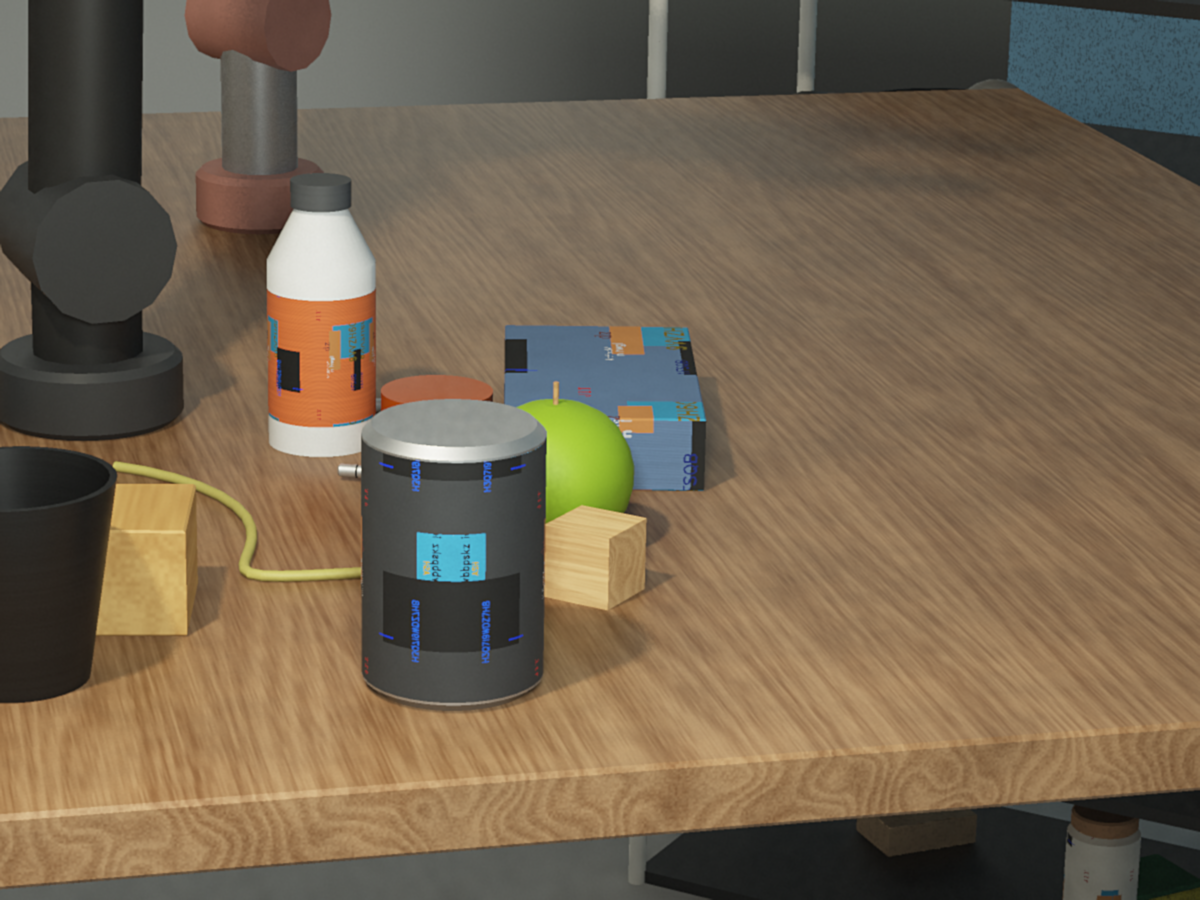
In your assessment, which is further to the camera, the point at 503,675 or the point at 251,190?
the point at 251,190

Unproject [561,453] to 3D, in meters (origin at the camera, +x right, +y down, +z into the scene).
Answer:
(-0.017, 0.002, 1.456)

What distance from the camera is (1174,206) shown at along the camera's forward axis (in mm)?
2182

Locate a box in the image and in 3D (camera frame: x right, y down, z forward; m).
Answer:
(623, 388), at (0.012, -0.030, 1.615)

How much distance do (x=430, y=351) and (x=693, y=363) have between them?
20.3cm

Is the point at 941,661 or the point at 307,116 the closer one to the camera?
the point at 941,661

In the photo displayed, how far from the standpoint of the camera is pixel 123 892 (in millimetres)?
2953

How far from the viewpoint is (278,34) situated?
2.022 metres

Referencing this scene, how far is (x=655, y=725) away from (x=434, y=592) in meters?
0.102

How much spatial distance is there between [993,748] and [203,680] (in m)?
0.320

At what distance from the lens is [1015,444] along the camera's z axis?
65.43 inches

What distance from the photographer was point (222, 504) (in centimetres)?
154.6

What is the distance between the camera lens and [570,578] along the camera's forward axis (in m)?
1.423

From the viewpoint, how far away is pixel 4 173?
2208mm

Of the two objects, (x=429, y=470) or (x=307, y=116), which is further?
(x=307, y=116)

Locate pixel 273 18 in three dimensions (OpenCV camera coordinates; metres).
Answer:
(-0.201, -0.266, 2.015)

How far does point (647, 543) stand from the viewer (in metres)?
1.504

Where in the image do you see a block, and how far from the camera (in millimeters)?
[595,557], 1414 millimeters

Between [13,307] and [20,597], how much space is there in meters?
0.622
